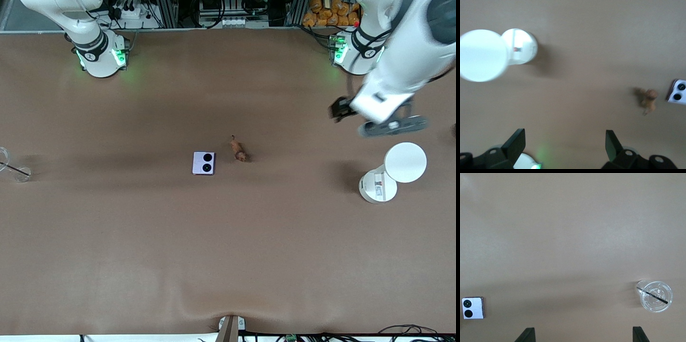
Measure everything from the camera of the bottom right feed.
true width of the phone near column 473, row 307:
7.8 cm
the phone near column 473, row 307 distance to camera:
63.1 cm
